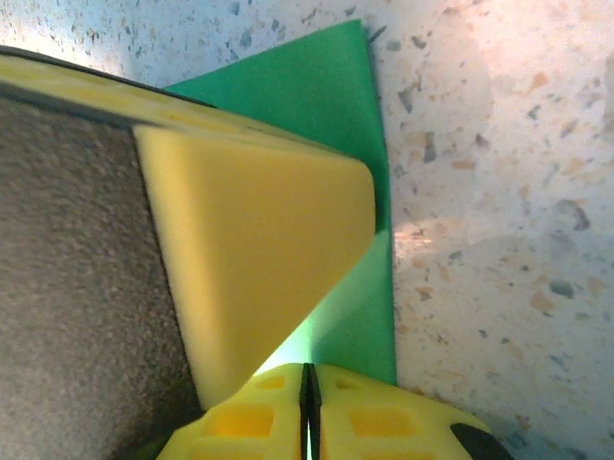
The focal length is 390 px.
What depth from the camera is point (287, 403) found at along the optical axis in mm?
68

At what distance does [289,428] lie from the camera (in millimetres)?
60

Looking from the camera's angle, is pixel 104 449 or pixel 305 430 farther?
pixel 305 430

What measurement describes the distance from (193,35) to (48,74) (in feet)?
0.175

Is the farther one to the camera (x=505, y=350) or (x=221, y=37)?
(x=221, y=37)

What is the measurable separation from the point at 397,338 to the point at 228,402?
0.110 ft

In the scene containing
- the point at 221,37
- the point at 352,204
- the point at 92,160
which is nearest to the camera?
the point at 92,160

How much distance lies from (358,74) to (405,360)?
5.3 cm

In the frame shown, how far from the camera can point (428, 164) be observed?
0.206ft

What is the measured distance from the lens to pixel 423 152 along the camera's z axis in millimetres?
63

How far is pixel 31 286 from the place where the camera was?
38mm

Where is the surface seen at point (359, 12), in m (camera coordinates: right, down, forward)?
(0.009, -0.036, 0.065)

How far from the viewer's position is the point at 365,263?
7.5 cm

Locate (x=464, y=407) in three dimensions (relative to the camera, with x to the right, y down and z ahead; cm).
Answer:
(2.8, 3.1, 6.8)

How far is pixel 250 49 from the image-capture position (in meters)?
0.084

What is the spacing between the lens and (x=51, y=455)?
0.044 m

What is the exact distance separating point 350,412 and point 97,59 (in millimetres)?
136

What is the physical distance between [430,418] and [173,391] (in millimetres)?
41

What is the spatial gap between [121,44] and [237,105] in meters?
0.060

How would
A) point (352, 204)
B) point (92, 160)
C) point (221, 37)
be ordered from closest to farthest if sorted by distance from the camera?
1. point (92, 160)
2. point (352, 204)
3. point (221, 37)

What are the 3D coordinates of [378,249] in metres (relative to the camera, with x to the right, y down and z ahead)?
(0.013, 0.004, 0.072)

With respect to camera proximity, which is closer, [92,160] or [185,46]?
[92,160]

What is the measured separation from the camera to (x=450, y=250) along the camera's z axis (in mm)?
64
